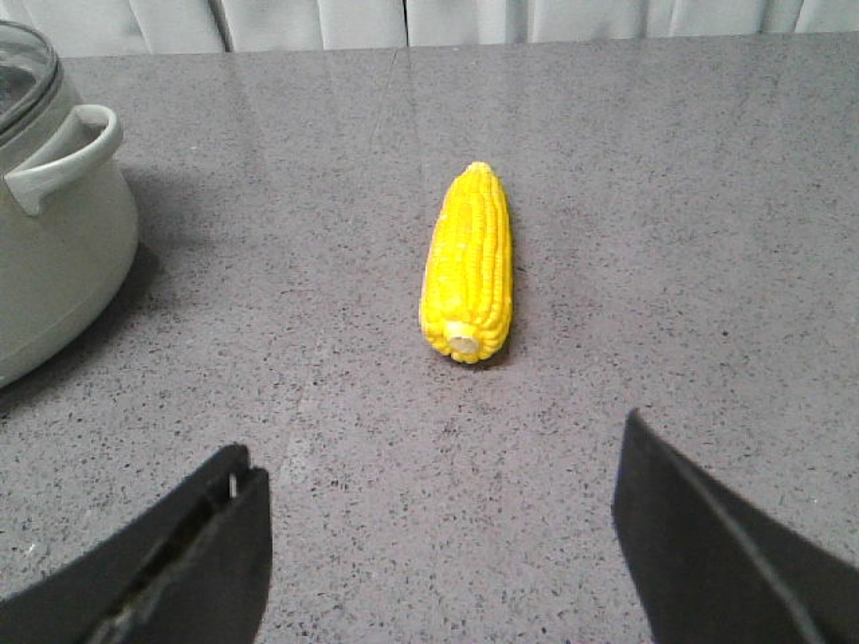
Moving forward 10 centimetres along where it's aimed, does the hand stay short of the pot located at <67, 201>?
yes
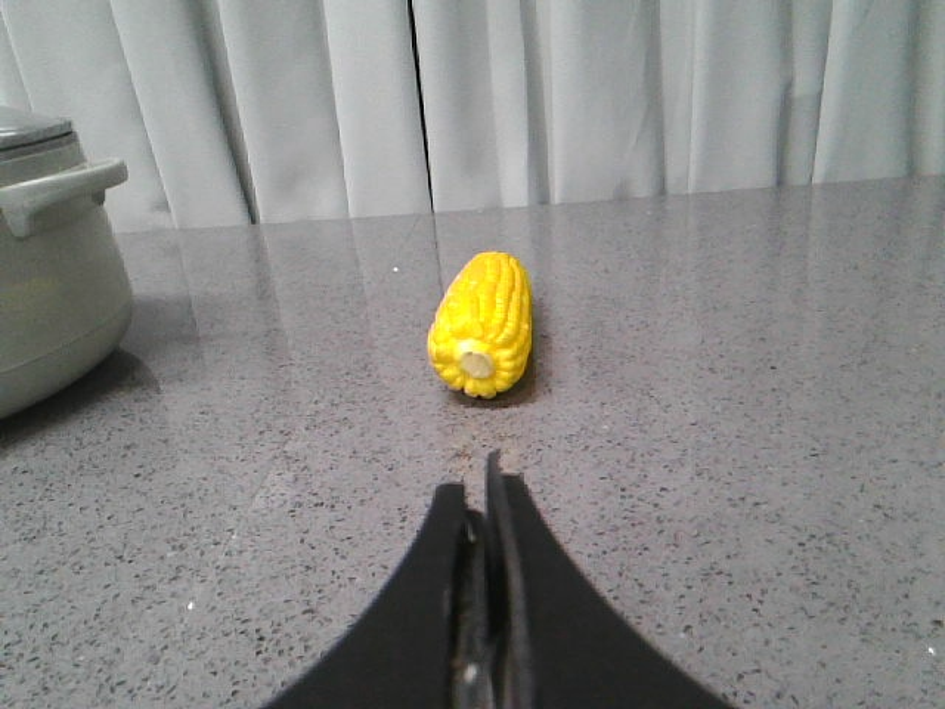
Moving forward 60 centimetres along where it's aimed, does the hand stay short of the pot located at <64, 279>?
no
